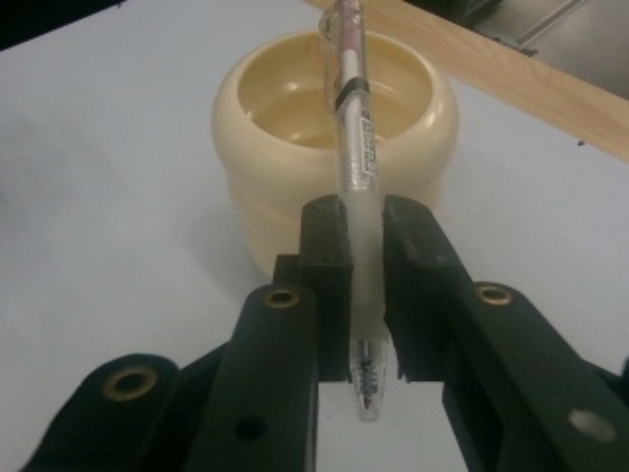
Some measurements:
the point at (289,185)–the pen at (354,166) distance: 5.0 cm
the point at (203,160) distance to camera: 29.0 cm
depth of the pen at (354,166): 10.8 cm
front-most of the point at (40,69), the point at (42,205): the point at (42,205)
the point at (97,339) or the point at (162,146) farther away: the point at (162,146)
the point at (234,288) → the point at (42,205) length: 13.9 cm
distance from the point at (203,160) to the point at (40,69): 18.2 cm
